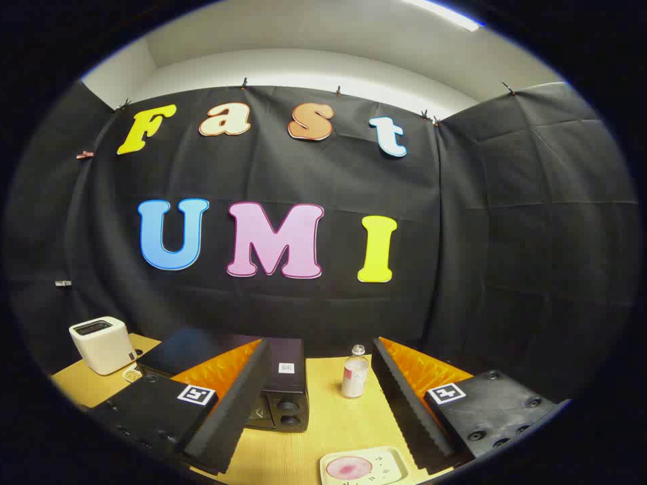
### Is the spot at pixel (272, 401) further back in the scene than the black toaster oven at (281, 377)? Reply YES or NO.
NO

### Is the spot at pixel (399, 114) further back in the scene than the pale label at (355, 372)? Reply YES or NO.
YES

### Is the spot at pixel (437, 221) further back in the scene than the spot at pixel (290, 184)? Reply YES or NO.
YES

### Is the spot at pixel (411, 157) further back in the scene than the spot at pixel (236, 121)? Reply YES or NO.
YES

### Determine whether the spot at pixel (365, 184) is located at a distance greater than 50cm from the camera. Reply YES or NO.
YES

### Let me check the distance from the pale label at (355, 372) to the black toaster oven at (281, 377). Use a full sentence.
A string stretched from the pale label at (355, 372) to the black toaster oven at (281, 377) would measure 19.9cm.

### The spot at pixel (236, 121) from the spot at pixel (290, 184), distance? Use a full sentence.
From the spot at pixel (236, 121) to the spot at pixel (290, 184) it is 45.7cm.

